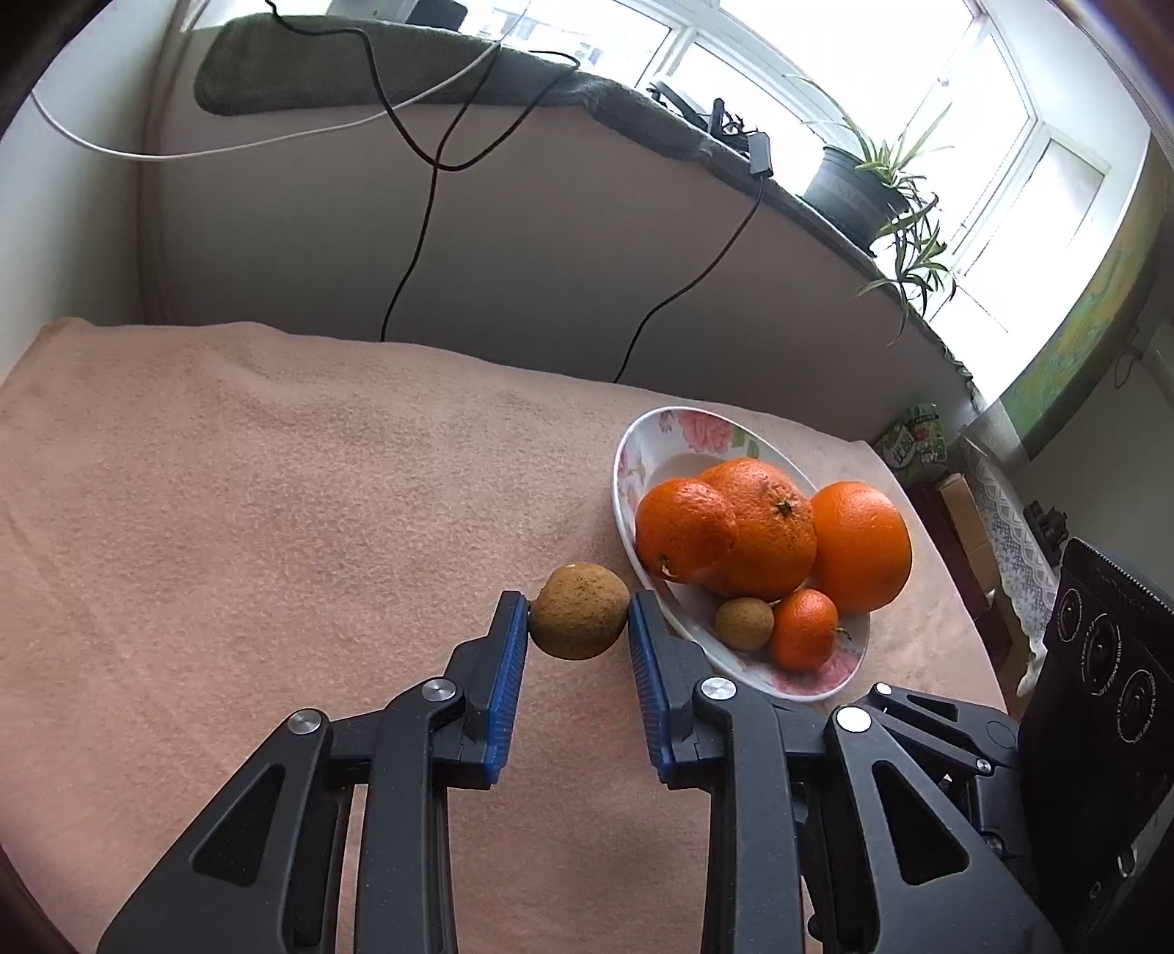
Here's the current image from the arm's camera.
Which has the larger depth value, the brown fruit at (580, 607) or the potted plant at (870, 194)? The potted plant
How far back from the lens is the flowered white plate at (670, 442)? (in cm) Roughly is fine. 25 centimeters
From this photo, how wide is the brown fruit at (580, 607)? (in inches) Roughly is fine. 1 inch
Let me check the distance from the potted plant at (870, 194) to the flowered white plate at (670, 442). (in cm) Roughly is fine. 51 centimeters
